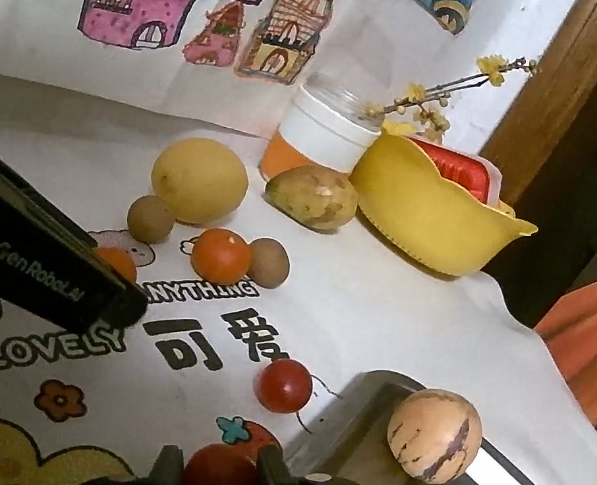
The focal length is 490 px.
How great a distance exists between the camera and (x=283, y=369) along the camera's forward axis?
212mm

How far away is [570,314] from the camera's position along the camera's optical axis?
721 mm

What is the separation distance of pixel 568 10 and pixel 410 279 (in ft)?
1.452

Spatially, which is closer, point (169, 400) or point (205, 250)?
point (169, 400)

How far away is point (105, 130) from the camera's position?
345mm

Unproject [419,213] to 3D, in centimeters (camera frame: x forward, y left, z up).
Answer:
(44.8, -11.2, 2.9)

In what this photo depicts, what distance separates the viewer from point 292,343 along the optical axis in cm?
26.4

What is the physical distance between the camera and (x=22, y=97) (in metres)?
0.286

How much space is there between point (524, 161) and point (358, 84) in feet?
0.790

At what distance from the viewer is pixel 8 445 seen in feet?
0.415

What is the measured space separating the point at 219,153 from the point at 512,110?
45.1 cm

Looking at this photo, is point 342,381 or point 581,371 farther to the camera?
point 581,371

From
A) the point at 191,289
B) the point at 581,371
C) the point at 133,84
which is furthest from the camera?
the point at 581,371

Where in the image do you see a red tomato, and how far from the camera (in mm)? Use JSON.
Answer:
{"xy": [218, 478], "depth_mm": 135}

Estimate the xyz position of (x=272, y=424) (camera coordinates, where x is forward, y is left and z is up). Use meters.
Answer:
(0.204, 0.010, -0.078)

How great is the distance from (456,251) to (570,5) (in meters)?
0.399

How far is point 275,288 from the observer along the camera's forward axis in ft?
0.992

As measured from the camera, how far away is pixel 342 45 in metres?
0.447
